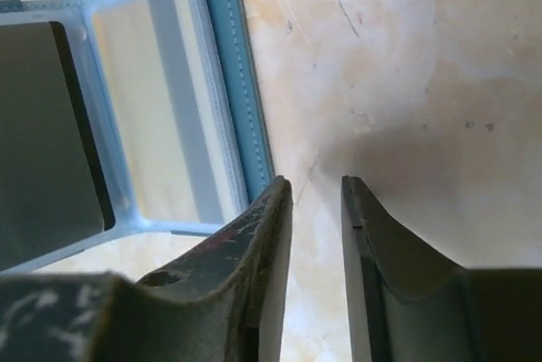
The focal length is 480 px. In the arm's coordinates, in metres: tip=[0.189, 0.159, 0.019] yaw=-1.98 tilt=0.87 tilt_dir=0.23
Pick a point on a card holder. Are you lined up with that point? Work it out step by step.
Card holder: pixel (65, 130)
Going straight down, the gripper lands at: (334, 177)
Error right in the picture ≈ -0.102 m
Error up in the picture ≈ 0.008 m
Picture right, in the arm's axes = (cos(yaw), sin(yaw)) = (cos(-1.98), sin(-1.98)) = (-0.398, -0.917)
Picture up, in the arm's axes = (-sin(yaw), cos(yaw)) = (0.917, -0.398)
Move = error right * picture right + error up * picture up = -0.102 * (-0.398, -0.917) + 0.008 * (0.917, -0.398) = (0.048, 0.090) m
New position = tip + move = (0.189, 0.159) + (0.048, 0.090) = (0.237, 0.249) m
Length of the move = sqrt(0.048^2 + 0.090^2) = 0.102 m
Lined up (within 0.02 m)? 0.102 >= 0.02, so no
